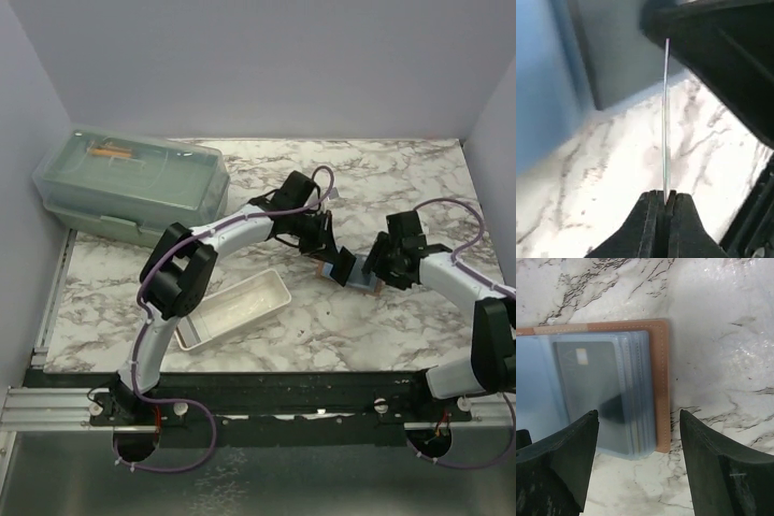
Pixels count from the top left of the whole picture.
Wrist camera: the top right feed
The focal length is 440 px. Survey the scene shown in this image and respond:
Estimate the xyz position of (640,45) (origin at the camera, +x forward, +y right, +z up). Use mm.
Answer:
(210, -1, 39)

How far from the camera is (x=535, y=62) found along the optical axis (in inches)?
7.09

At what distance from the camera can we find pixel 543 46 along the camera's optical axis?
0.181m

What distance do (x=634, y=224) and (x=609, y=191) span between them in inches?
5.75

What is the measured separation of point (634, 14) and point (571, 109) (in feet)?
0.168

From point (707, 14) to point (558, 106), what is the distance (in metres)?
0.074

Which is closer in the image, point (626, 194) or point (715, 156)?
point (626, 194)

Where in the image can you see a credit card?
[665, 113]

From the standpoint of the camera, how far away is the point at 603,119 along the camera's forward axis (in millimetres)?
234

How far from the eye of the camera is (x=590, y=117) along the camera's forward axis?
0.210 metres

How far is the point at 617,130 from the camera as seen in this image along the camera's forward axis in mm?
244

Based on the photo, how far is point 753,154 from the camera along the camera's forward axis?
1.245 ft

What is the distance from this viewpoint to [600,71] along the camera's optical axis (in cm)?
20.1

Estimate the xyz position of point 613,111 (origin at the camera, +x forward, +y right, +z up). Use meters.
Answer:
(0.215, -0.015, 0.008)

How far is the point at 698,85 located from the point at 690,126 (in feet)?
0.090

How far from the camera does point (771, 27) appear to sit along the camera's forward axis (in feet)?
0.547

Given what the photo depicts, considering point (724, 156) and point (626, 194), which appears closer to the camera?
point (626, 194)

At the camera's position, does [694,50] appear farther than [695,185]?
No
